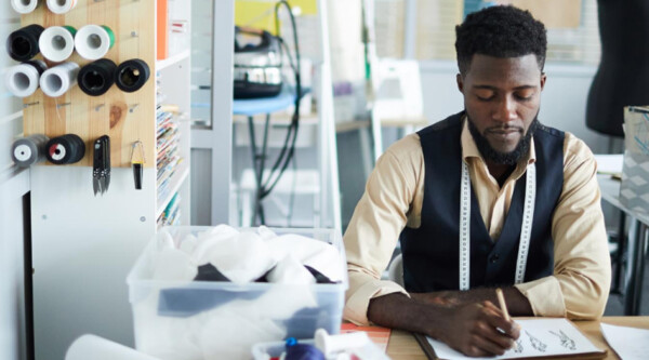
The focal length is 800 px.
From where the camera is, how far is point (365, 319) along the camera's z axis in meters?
1.55

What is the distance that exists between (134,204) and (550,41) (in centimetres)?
339

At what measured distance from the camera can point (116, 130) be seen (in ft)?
6.06

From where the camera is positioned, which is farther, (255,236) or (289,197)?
(289,197)

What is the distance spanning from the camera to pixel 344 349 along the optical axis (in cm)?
110

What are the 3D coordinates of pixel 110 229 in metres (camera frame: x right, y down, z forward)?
(-0.52, 0.12, 1.93)

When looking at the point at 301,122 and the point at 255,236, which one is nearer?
the point at 255,236

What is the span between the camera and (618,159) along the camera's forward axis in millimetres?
2990

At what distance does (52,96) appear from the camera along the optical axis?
69.2 inches

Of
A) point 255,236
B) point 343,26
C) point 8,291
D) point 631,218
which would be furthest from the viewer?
point 343,26

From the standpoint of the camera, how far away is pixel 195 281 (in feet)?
3.83

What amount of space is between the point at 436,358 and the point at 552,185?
2.15ft

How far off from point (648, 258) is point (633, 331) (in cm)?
303

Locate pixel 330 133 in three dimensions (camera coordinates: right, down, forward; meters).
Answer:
(0.03, -0.21, 3.62)

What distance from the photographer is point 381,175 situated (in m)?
1.83

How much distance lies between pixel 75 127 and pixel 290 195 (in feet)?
9.35

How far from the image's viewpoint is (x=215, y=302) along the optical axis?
1.16 meters

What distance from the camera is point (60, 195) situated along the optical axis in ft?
6.21

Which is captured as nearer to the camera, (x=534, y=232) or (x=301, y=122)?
(x=534, y=232)

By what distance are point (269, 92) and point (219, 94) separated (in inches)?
29.7

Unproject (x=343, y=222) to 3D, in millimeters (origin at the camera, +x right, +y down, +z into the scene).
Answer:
(100, 222, 4195)

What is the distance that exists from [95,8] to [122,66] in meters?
0.15

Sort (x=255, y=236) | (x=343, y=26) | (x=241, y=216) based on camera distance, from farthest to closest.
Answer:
(x=241, y=216) > (x=343, y=26) > (x=255, y=236)
